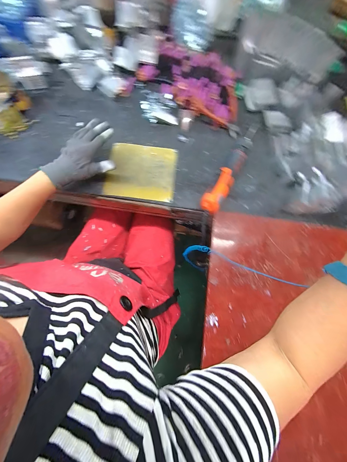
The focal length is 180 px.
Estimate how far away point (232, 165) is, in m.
0.42
